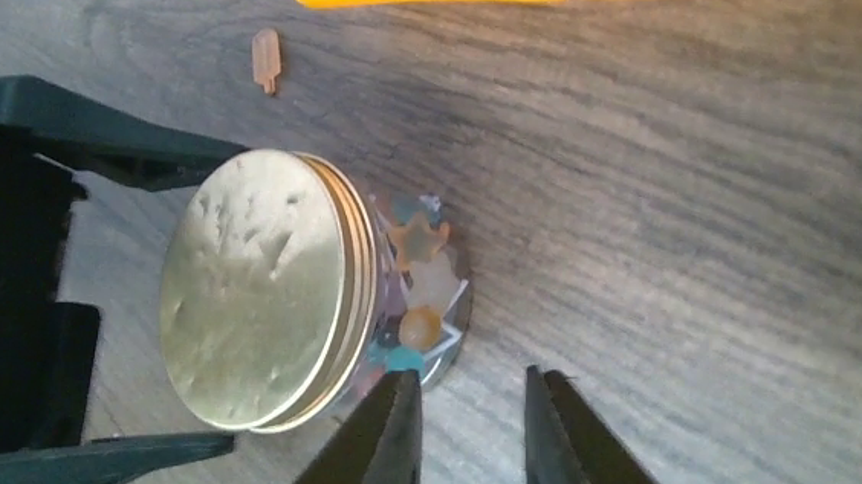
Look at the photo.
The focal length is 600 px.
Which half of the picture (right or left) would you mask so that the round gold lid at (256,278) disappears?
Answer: Left
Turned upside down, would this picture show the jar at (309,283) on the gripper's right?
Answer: Yes
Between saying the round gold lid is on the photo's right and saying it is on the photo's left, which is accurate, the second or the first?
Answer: The second
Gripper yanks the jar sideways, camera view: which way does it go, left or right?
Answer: Right
